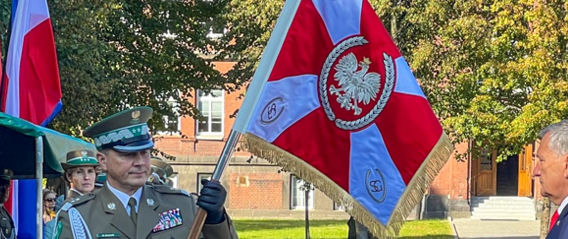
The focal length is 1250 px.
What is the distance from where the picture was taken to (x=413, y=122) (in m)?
6.51

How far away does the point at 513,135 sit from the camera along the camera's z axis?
2849 cm

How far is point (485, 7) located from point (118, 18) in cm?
855

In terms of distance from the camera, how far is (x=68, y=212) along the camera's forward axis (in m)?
5.18

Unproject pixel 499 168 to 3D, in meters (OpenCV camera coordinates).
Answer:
(8.96, 2.04, 52.17)

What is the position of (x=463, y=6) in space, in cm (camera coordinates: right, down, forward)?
(412, -260, 2872)

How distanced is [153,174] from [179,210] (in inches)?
272

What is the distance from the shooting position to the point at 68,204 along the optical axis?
208 inches

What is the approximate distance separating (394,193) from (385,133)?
0.32 meters

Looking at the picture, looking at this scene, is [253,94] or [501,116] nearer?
[253,94]

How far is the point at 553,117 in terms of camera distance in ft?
91.9

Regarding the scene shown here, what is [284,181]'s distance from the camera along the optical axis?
50247mm

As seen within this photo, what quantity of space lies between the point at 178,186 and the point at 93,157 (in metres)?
38.9

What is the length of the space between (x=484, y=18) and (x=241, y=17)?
582 cm

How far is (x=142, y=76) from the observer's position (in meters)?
30.4

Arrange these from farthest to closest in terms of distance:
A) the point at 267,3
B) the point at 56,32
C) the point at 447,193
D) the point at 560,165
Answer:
the point at 447,193, the point at 267,3, the point at 56,32, the point at 560,165

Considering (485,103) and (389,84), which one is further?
(485,103)

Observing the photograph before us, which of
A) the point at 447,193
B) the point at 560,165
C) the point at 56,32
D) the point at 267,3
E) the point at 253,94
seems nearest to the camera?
the point at 560,165

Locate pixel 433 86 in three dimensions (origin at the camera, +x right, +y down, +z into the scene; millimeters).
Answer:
(3539, -794, 29607)

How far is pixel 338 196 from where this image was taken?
6357mm

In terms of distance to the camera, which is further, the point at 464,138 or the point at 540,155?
the point at 464,138

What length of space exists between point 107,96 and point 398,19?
7653mm

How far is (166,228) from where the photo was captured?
5.17 m
